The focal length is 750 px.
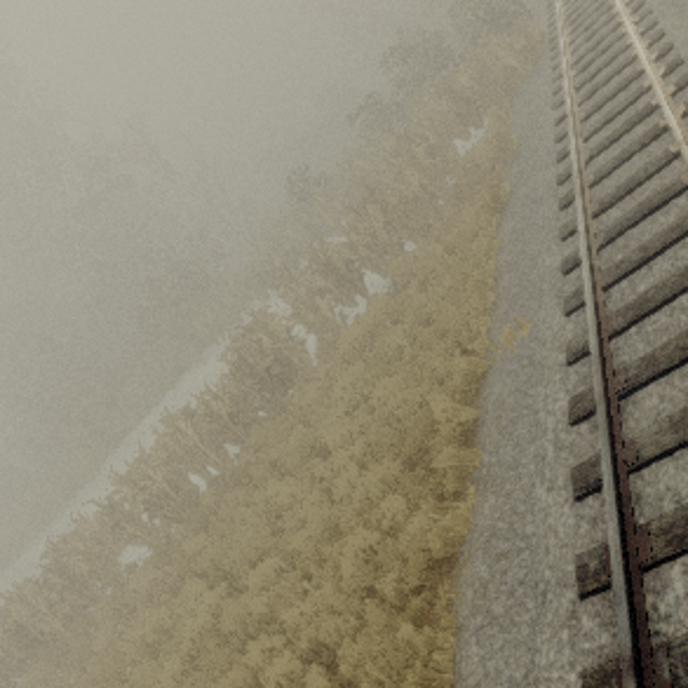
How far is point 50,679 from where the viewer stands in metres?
15.9

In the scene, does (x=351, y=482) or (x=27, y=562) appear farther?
(x=27, y=562)

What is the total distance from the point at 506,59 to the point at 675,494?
17.8 m

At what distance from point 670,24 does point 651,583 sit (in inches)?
475

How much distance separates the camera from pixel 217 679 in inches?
398

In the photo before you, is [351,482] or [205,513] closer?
[351,482]

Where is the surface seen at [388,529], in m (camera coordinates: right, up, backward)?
(0.58, -2.38, -9.55)

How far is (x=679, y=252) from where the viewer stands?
807 cm

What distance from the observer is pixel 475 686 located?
613 cm

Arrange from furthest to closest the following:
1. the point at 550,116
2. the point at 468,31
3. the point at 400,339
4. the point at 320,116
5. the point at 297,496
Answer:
1. the point at 320,116
2. the point at 468,31
3. the point at 550,116
4. the point at 400,339
5. the point at 297,496

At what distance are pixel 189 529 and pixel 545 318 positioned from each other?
364 inches

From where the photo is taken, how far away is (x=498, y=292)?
1204cm

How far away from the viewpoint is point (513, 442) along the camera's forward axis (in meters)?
8.31

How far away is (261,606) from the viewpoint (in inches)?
413

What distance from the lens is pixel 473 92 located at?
77.6 feet

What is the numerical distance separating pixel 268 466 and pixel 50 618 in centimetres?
647

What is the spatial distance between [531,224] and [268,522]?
6750 millimetres

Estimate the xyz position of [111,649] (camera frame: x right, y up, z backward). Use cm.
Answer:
(-460, -608, -1502)

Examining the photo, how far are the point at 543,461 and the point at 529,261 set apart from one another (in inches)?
190

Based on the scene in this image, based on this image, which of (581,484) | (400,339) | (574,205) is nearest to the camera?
(581,484)

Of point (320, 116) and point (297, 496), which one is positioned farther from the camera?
point (320, 116)

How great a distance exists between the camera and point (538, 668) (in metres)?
5.70
